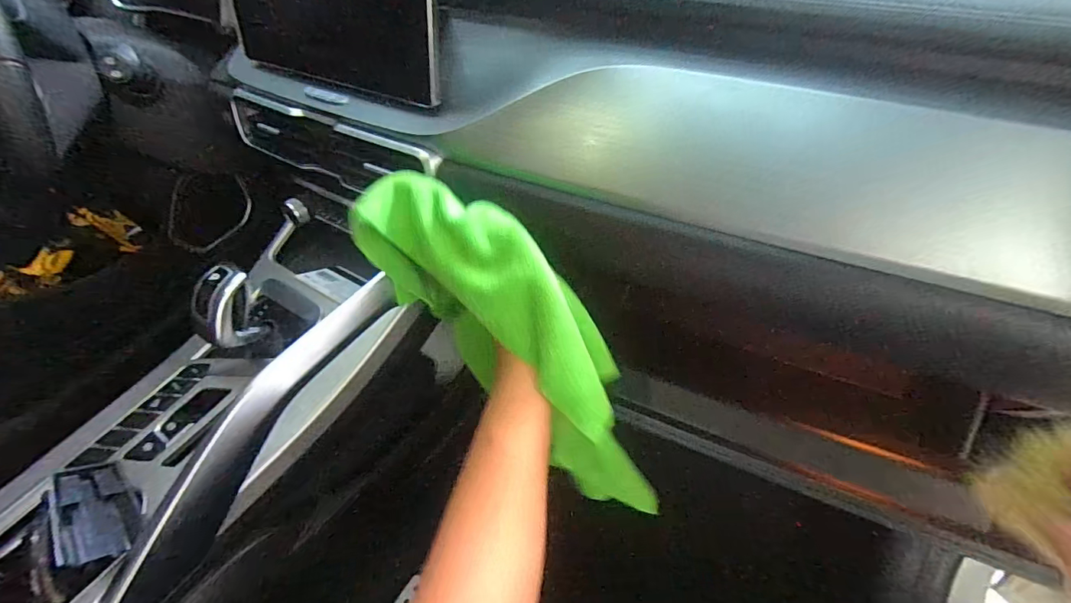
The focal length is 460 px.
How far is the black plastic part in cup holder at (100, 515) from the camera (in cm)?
36.9
